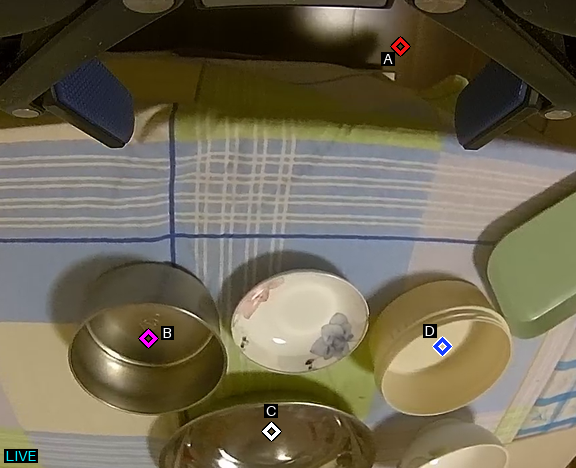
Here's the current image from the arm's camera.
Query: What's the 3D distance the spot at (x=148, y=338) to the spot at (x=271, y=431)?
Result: 16.9 cm
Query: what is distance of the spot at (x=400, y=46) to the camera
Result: 99.4 cm
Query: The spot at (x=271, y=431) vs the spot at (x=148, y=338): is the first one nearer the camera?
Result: No
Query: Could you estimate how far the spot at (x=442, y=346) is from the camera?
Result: 43.0 cm
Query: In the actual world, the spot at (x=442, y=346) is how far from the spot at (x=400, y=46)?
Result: 76.1 cm
